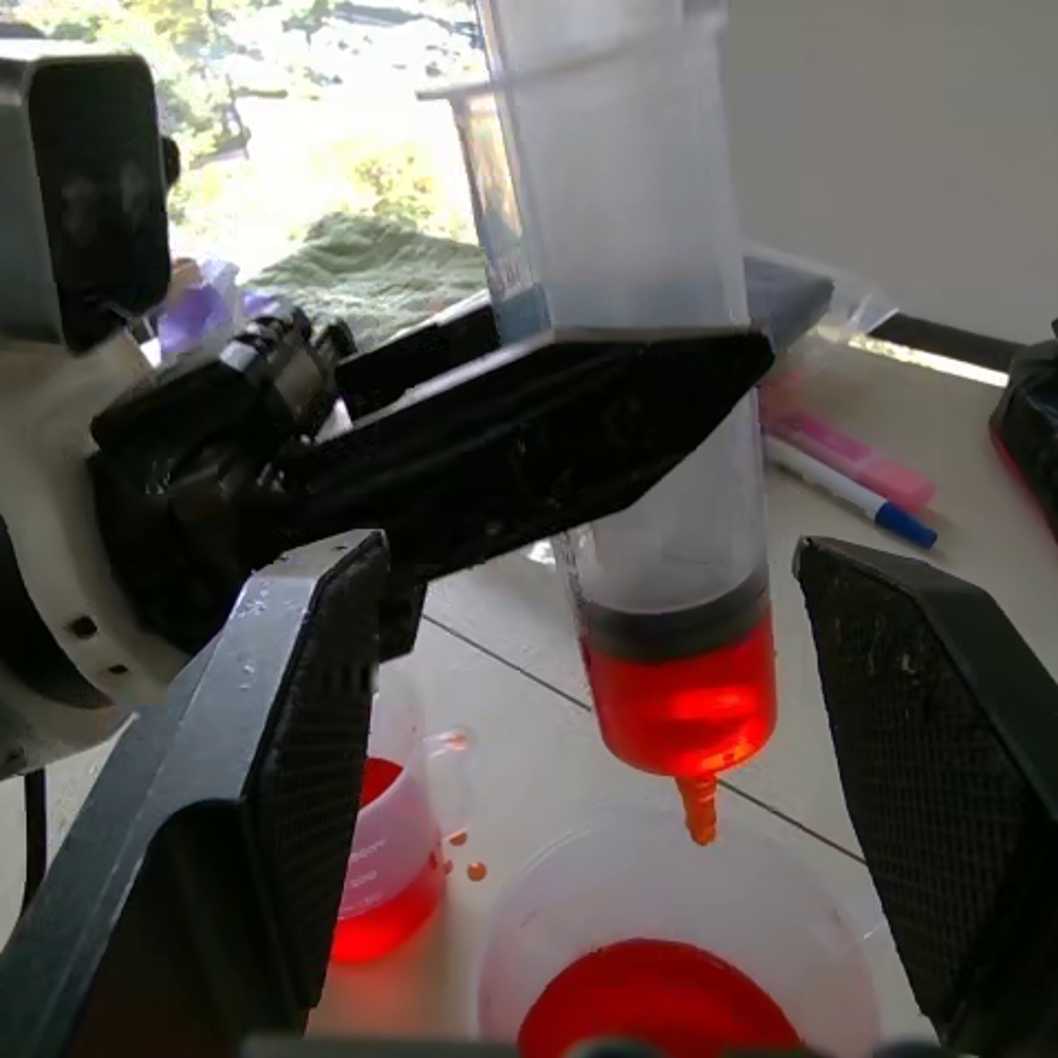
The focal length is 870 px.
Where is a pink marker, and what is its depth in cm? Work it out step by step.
Location: (812, 435)
Edges: (772, 415), (929, 500)
Apparent size = √((929 − 772)² + (500 − 415)²) = 179 px
Physical size ≈ 10.3 cm
Distance = focal length × physical size ÷ apparent size = 870 × 10.3 ÷ 179 = 50.1 cm
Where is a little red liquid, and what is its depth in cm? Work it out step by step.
Location: (664, 992)
Edges: (541, 998), (768, 998)
Apparent size = 768 − 541 = 227 px
Physical size ≈ 6.6 cm
Distance = focal length × physical size ÷ apparent size = 870 × 6.6 ÷ 227 = 25.3 cm
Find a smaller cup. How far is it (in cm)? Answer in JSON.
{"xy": [395, 882], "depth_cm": 28.1}
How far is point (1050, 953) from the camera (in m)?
0.06
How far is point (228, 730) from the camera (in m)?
0.07
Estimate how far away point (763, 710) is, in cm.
15.2
